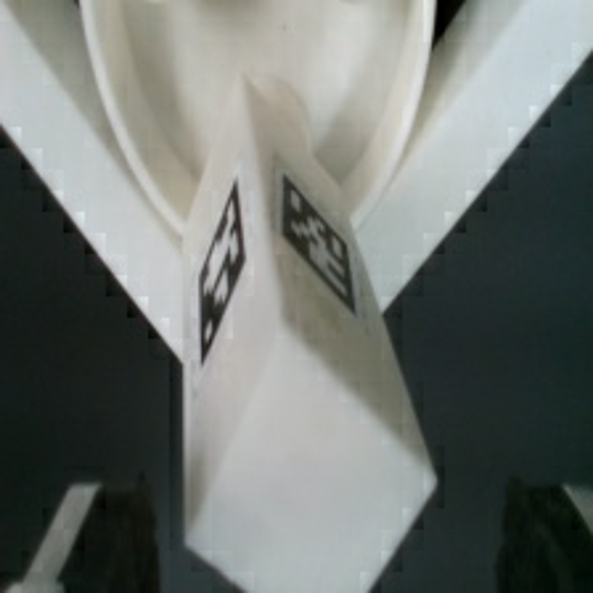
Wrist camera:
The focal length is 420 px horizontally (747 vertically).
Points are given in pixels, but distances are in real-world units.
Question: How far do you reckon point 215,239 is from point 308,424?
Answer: 4.5 cm

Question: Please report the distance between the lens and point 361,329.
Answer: 9.0 cm

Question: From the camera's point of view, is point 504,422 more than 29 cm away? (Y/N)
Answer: N

